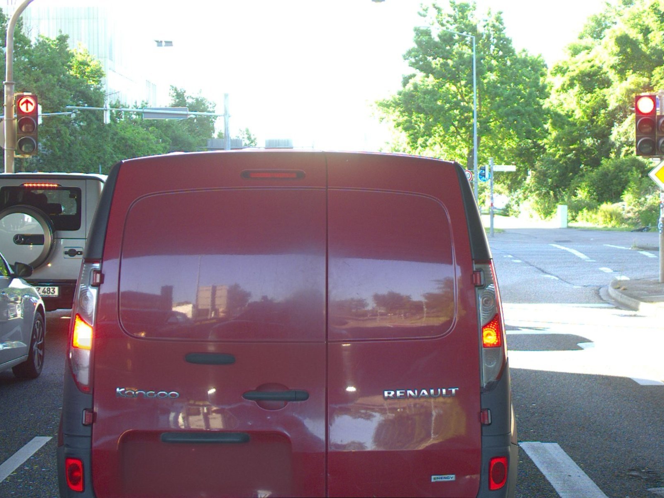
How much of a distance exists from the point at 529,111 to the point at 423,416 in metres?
65.9

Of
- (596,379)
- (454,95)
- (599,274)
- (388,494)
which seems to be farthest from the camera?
(454,95)

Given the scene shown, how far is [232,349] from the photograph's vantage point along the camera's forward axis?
16.7ft

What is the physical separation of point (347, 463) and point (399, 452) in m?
0.19

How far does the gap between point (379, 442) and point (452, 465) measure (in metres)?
0.27

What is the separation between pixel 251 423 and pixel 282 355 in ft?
0.88

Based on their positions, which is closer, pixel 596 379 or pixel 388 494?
pixel 388 494

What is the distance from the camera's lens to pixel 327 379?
16.7ft

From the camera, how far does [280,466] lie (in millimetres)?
5022

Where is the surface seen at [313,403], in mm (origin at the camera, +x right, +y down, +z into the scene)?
(-65, 544, 5059)

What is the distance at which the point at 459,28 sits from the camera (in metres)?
76.2

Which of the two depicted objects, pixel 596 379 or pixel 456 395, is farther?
pixel 596 379

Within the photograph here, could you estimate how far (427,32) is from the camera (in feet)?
245

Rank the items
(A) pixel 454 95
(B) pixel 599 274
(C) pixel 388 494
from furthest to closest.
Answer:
(A) pixel 454 95, (B) pixel 599 274, (C) pixel 388 494

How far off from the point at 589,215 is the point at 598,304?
54.5m

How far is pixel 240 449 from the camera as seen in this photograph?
507 cm

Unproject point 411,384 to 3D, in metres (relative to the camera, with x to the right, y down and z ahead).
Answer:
(0.29, 0.48, 5.10)

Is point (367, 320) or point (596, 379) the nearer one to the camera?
point (367, 320)

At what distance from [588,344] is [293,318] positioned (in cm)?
1182

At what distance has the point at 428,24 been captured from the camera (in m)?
74.6

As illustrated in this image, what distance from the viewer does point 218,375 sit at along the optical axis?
5.06m

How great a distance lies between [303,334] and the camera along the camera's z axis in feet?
16.7

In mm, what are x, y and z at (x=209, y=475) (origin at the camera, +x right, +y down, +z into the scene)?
(-435, 801, 5067)
